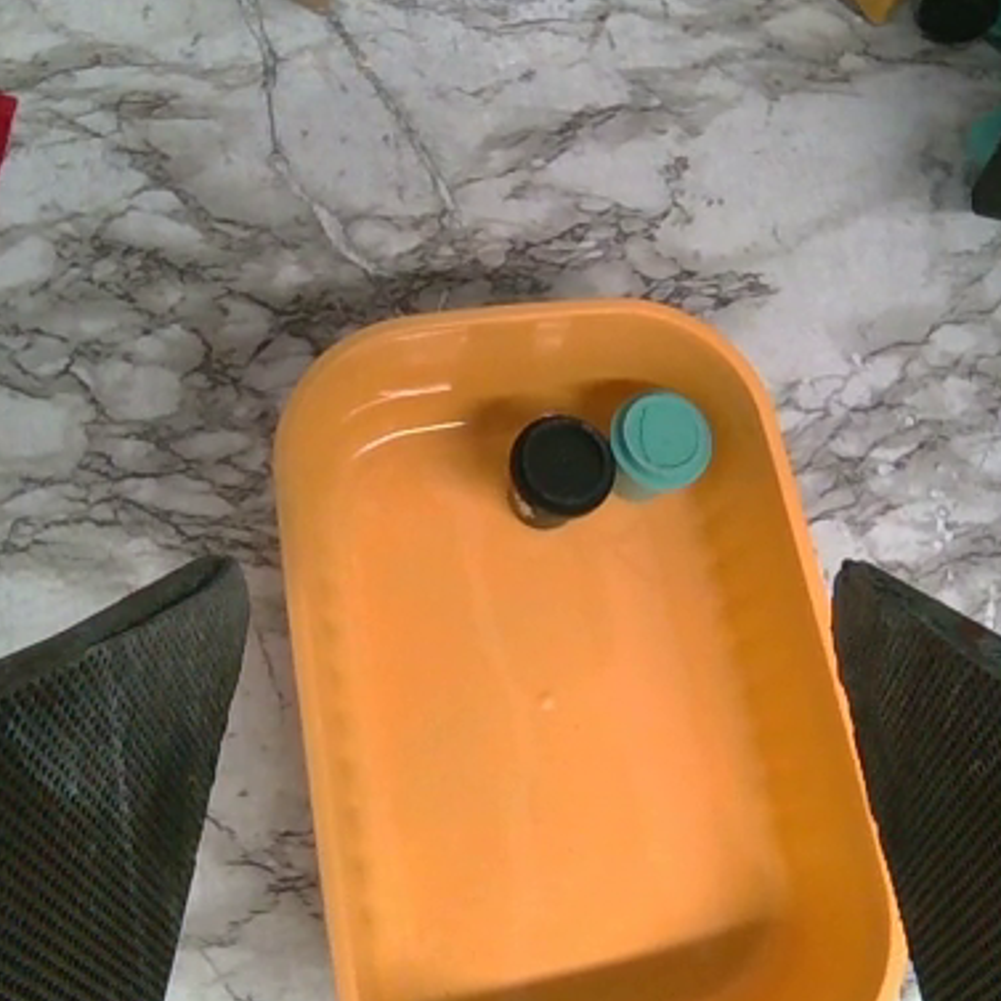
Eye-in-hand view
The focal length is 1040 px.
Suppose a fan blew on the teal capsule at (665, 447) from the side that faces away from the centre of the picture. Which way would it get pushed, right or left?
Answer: left
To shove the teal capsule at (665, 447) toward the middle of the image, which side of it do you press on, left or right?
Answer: right
